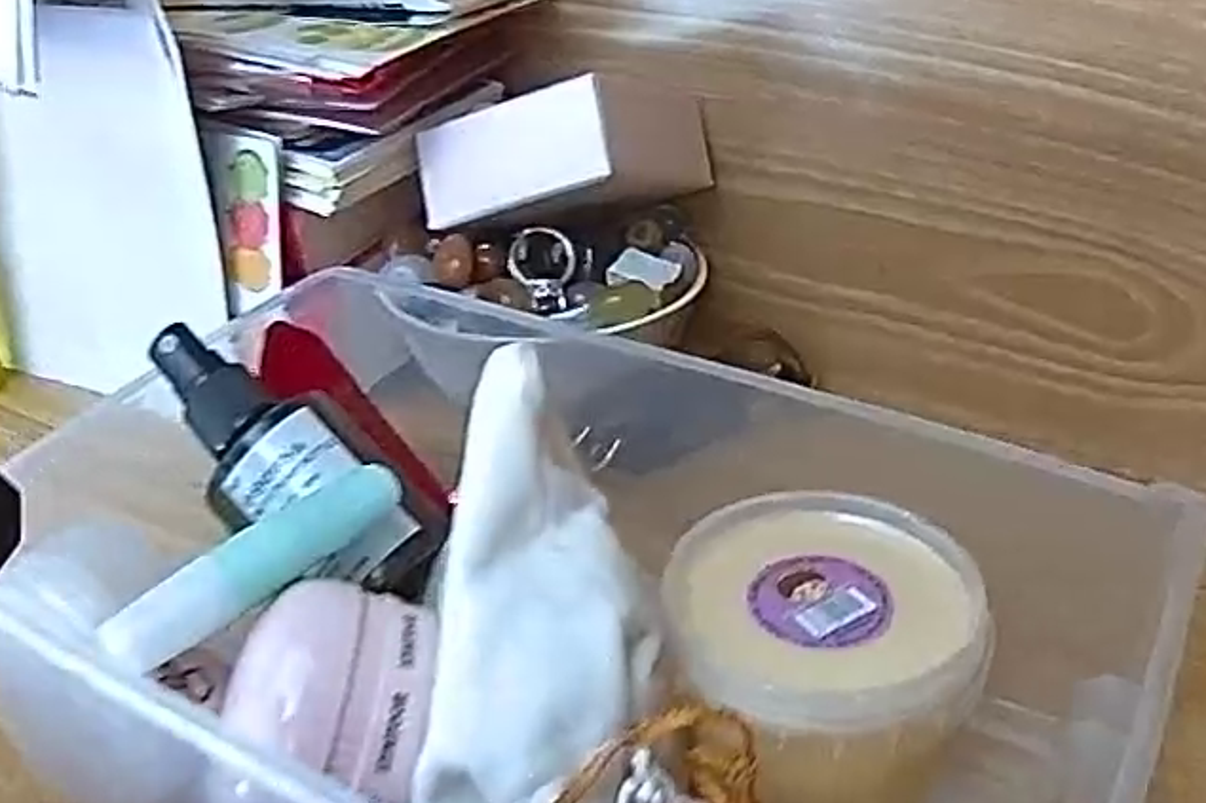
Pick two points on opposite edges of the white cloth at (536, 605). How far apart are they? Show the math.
True size ≈ 4.0 cm
Opposite edges: (440, 593), (660, 621)
Size in the image = sqrt((660 - 440)^2 + (621 - 593)^2) = 222 px
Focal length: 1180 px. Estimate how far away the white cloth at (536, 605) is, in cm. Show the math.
Distance from the camera = focal length * true size / size in the image = 1180 * 4.0 / 222 = 21.3 cm
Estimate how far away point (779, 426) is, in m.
0.29
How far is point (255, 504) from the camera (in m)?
0.26
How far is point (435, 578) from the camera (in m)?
0.26
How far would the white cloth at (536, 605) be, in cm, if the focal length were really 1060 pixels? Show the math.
Distance from the camera = focal length * true size / size in the image = 1060 * 4.0 / 222 = 19.1 cm
